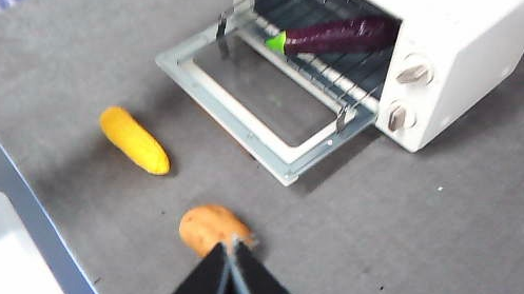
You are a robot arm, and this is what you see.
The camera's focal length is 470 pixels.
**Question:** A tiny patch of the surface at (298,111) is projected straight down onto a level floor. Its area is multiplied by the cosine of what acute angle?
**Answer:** 1 deg.

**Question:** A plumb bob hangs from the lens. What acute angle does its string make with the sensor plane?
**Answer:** 55 deg.

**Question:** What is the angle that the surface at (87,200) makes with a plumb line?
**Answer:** 90 deg.

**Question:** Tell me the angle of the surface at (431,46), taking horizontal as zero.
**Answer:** 89 deg.

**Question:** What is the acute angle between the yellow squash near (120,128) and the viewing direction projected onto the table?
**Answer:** 43 deg.

